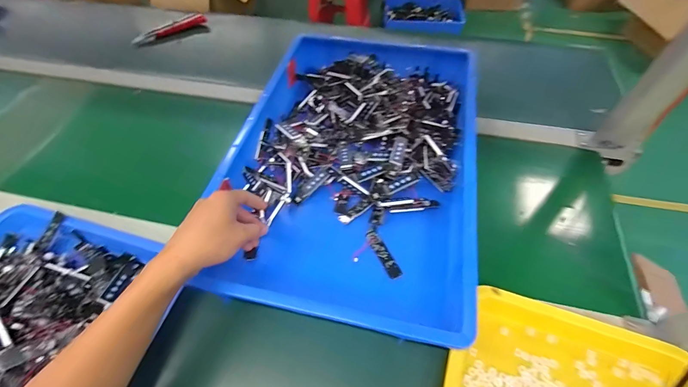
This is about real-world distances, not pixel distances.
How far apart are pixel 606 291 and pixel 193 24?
119.0 centimetres

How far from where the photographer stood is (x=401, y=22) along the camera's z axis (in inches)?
88.39

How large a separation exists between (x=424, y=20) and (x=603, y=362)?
2286 millimetres

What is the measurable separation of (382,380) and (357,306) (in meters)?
0.14

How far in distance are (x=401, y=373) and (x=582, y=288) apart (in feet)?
1.73

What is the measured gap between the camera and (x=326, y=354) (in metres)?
0.50

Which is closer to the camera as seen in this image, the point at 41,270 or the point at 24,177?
the point at 41,270

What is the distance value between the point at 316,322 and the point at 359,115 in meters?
0.35

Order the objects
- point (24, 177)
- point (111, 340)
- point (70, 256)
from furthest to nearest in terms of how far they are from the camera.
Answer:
point (24, 177) → point (70, 256) → point (111, 340)

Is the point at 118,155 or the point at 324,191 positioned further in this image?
the point at 118,155

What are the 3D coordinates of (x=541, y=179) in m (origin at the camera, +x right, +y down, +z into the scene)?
(0.407, -0.030, 0.679)

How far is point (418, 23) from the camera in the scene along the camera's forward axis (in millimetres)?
2190

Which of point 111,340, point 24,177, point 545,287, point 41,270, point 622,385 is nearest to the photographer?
point 111,340

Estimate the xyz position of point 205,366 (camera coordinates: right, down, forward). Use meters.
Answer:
(-0.191, 0.238, 0.455)

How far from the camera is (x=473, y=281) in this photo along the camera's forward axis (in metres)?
0.37

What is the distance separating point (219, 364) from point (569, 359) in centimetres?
44.8

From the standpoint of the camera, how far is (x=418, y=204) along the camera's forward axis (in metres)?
0.50

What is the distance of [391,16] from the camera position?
86.37 inches

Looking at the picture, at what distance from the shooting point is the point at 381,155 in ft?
1.74

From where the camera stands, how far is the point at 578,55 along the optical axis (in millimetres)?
860

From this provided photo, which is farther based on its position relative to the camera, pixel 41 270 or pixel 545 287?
pixel 545 287

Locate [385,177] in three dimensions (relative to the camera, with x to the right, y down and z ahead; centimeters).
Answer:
(6.4, -2.4, 50.6)

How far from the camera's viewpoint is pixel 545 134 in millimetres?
633
